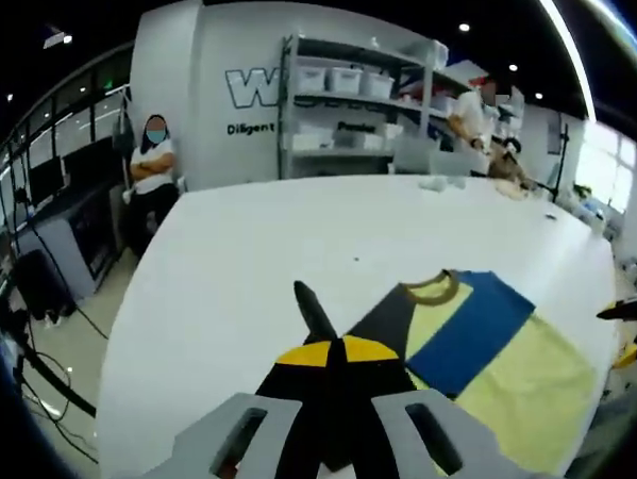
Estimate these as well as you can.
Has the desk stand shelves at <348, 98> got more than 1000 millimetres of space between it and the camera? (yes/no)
yes

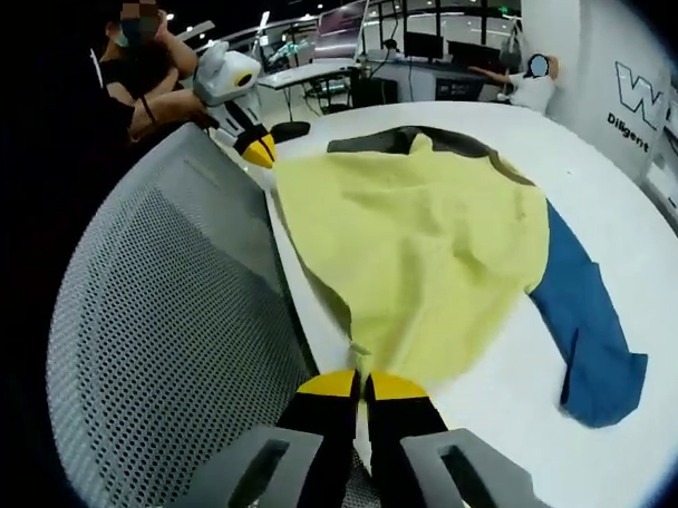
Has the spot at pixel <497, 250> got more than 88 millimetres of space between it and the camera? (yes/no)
yes

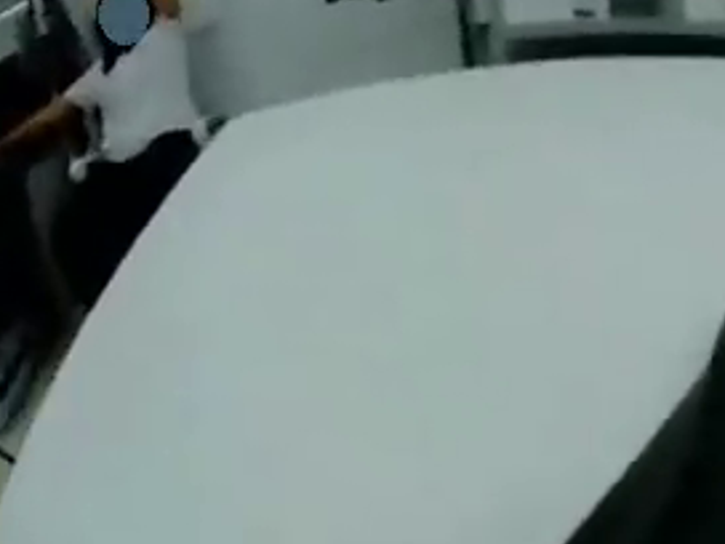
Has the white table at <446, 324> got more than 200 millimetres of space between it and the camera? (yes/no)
yes

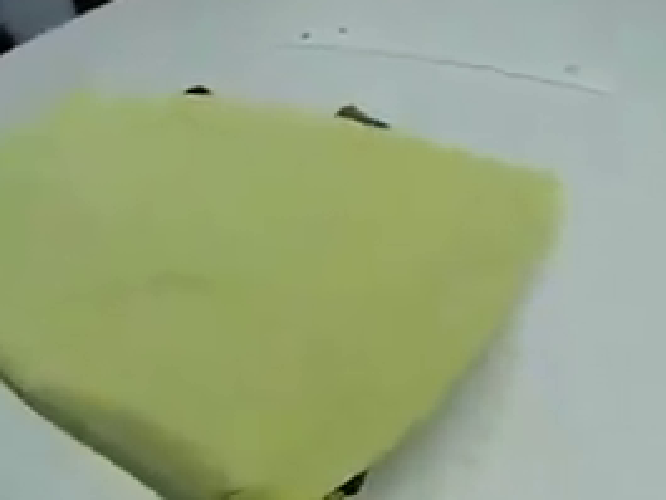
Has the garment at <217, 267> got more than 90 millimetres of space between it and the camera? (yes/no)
yes

